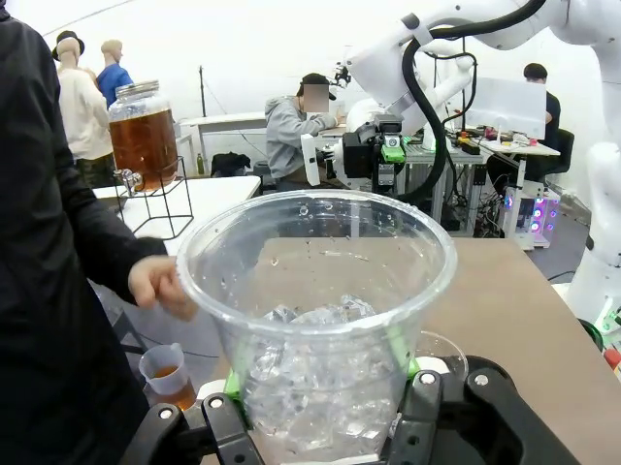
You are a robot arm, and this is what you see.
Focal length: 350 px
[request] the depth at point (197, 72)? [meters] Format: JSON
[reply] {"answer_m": 3.16}
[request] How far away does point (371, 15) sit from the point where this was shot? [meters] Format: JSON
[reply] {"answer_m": 2.88}
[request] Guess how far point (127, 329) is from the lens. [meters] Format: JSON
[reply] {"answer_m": 1.37}
